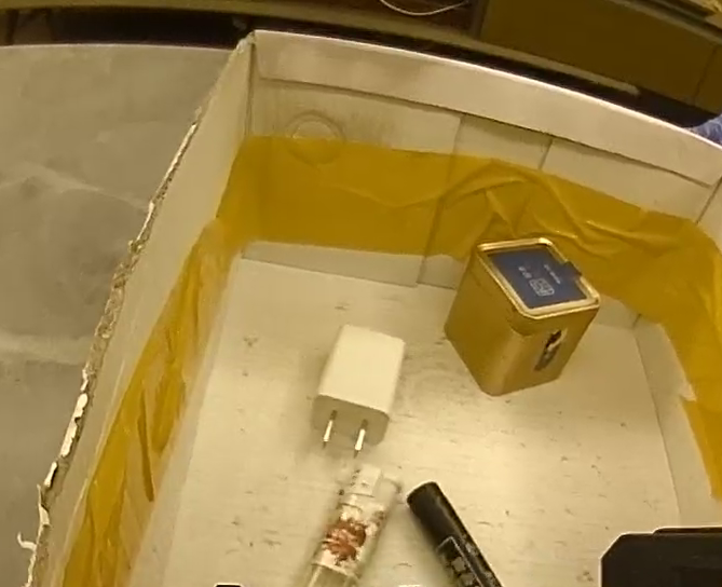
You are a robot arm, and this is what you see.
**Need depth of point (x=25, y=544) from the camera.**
It's about 20.5 cm away.

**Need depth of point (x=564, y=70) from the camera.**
It's about 148.2 cm away.

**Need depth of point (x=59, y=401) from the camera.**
It's about 25.4 cm away.

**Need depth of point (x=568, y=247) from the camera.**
It's about 31.3 cm away.

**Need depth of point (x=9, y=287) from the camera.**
It's about 29.5 cm away.

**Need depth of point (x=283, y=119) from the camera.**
It's about 27.3 cm away.

